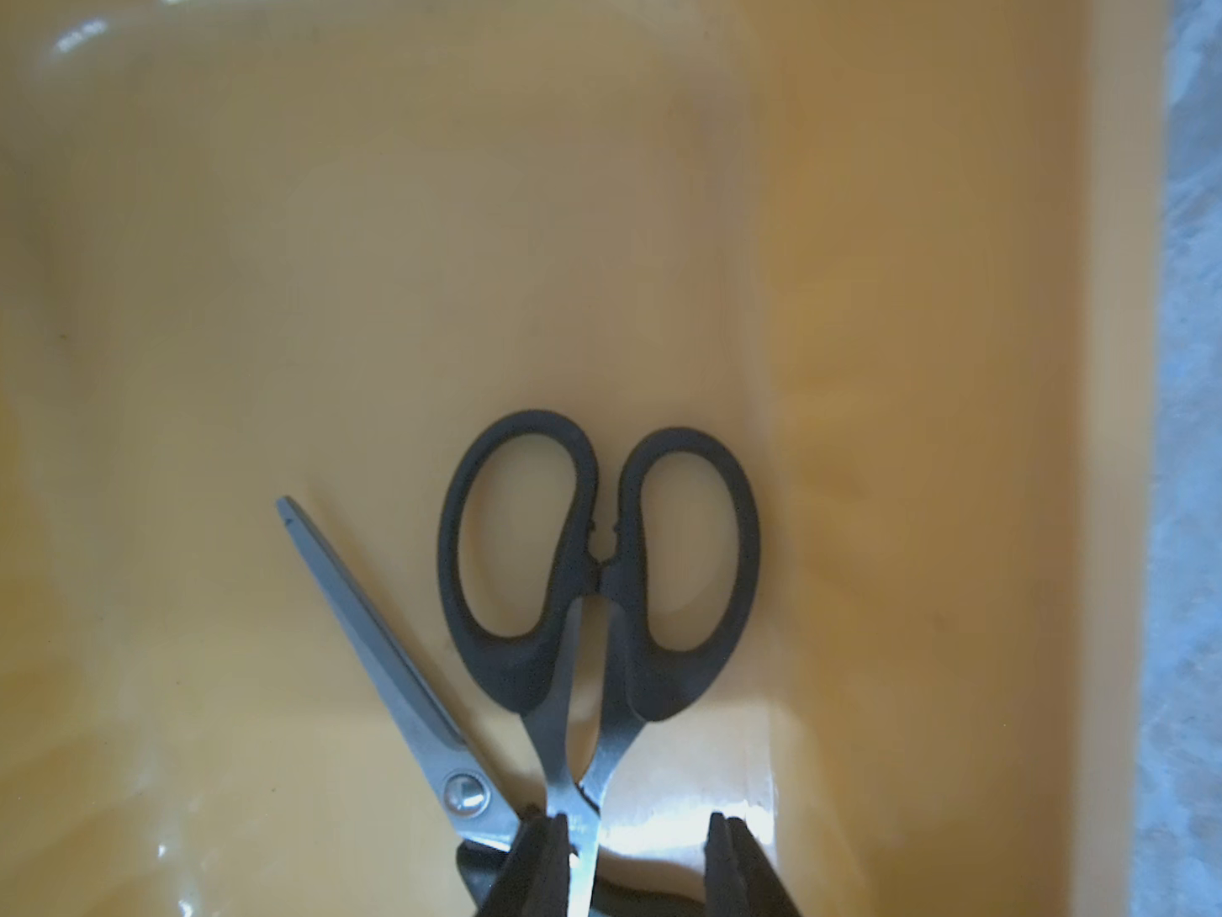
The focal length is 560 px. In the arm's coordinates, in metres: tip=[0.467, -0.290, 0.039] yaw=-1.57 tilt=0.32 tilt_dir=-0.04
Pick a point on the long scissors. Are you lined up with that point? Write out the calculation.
Long scissors: pixel (654, 678)
Where the gripper would land: (643, 761)
Error right in the image ≈ 0.002 m
Error up in the image ≈ 0.018 m
Image right, in the arm's axes = (cos(yaw), sin(yaw)) = (cos(-1.57), sin(-1.57)) = (0.001, -1.000)
Image up, in the arm's axes = (-sin(yaw), cos(yaw)) = (1.000, 0.001)
Move = error right × image right + error up × image up = 0.002 × (0.001, -1.000) + 0.018 × (1.000, 0.001) = (0.018, -0.002) m
Goal = tip + move = (0.467, -0.290) + (0.018, -0.002) = (0.485, -0.292) m
Distance to move = √(0.018² + (-0.002)²) = 0.018 m
Lined up (within 0.02 m)? 0.018 < 0.02, so yes
